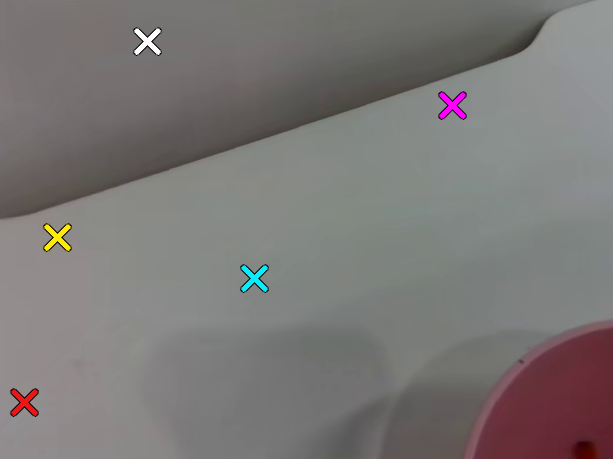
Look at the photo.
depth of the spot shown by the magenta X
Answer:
36.5 cm
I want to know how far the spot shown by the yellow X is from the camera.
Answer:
29.5 cm
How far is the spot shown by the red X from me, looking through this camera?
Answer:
24.9 cm
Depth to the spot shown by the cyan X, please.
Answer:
28.8 cm
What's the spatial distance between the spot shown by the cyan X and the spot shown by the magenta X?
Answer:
16.3 cm
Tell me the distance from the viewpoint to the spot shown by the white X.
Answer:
29.0 cm
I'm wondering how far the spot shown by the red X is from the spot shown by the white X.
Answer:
16.6 cm
